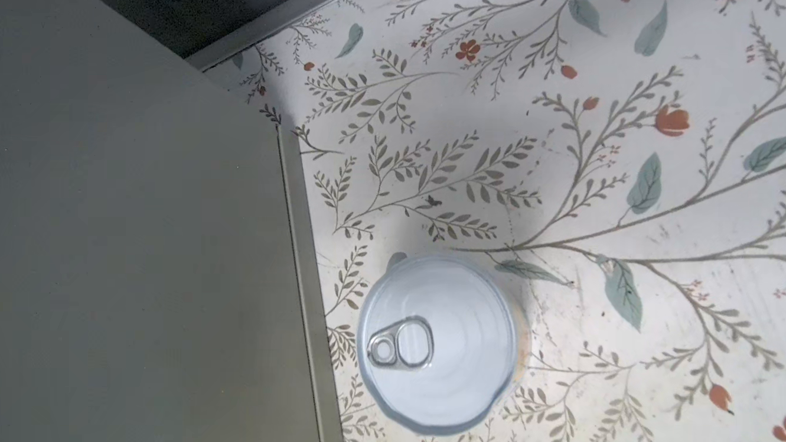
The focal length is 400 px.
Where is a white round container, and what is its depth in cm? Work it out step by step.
Pixel: (441, 329)
Edge pixels: (385, 413), (486, 275)
Size in pixels = √((486 - 385)² + (413 - 275)²) = 171 px
Actual size ≈ 7.4 cm
Distance from the camera = focal length × actual size / size in pixels = 400 × 7.4 / 171 = 17.3 cm
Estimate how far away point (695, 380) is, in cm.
19.2
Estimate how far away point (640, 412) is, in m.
0.198
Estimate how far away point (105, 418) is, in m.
0.134
